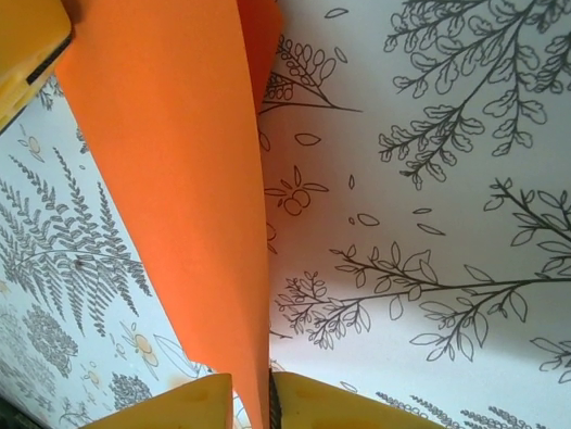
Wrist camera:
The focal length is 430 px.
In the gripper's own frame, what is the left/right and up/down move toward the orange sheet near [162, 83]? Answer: left: 2.3 centimeters / up: 5.9 centimeters
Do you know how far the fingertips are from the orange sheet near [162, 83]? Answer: about 8.0 centimeters
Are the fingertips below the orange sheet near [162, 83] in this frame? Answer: yes
